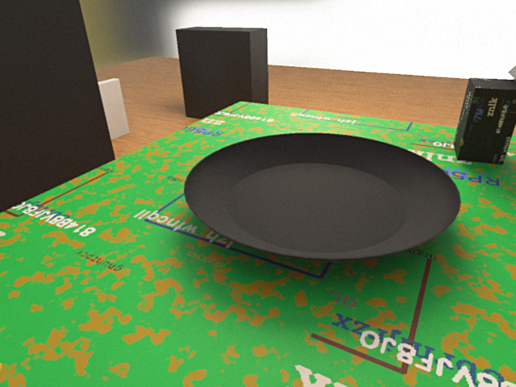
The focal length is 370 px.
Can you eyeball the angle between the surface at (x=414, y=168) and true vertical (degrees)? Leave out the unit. 55
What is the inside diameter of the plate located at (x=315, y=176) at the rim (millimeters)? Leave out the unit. 182
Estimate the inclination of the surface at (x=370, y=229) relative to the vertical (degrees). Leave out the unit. 90
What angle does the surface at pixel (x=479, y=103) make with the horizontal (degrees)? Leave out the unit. 90
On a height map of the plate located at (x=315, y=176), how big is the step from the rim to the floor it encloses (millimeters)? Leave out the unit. 18
